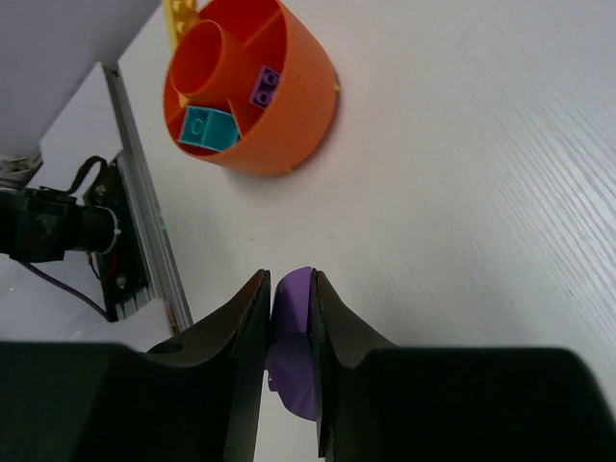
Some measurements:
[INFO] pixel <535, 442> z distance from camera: 0.030 m.
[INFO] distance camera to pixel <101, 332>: 0.536 m.
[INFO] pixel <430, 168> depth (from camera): 0.306 m.
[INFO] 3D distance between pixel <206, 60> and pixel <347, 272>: 0.224 m.
